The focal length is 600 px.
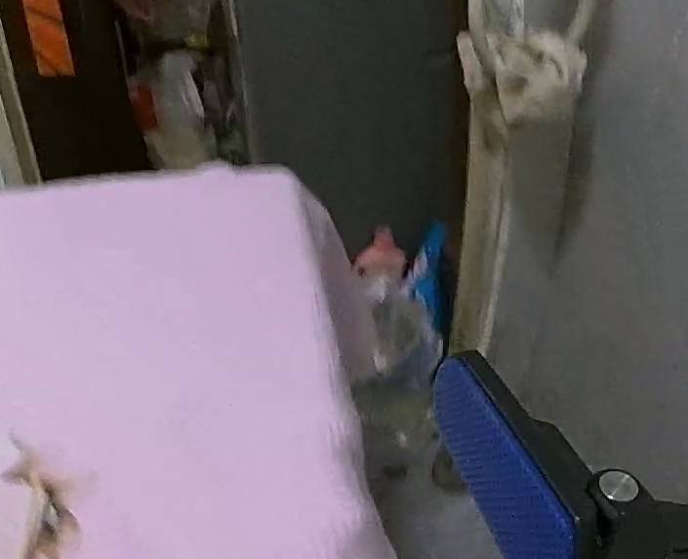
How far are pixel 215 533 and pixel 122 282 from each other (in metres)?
0.198

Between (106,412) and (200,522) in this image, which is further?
(106,412)

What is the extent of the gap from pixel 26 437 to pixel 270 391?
0.423 ft

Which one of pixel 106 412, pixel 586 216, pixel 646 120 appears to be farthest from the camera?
pixel 586 216

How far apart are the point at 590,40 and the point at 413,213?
2.257 ft

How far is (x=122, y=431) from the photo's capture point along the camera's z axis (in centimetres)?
28.1

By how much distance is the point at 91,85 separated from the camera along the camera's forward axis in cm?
141.5

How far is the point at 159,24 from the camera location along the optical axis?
1.748 m

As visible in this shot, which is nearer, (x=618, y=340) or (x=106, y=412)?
(x=106, y=412)

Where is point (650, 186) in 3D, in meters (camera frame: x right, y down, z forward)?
(0.378, -0.093, 0.655)

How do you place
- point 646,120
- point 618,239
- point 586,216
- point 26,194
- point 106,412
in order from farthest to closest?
point 586,216 > point 618,239 > point 646,120 > point 26,194 > point 106,412

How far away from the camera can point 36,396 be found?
0.294 metres

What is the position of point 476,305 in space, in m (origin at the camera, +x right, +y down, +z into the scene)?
(0.237, 0.050, 1.050)

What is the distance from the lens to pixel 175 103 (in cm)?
160.7

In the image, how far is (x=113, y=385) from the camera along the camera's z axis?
30.5 centimetres

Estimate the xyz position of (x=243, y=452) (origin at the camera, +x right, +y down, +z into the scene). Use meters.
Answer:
(-0.044, 0.083, 0.277)

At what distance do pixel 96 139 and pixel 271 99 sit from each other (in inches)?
24.97

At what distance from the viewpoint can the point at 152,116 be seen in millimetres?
1610

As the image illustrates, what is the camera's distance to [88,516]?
0.238 m

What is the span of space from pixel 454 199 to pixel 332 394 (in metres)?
0.792

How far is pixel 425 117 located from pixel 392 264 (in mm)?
335

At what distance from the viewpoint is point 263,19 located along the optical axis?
1029mm
